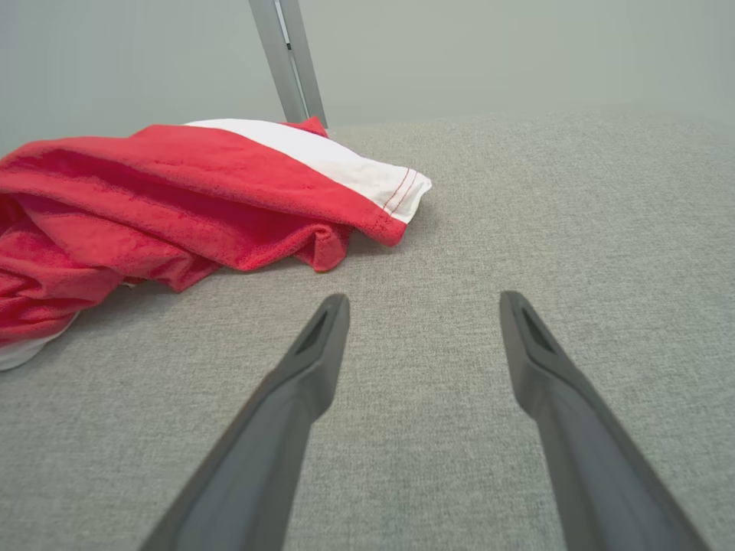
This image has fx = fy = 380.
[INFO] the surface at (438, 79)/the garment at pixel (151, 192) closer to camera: The garment at pixel (151, 192).
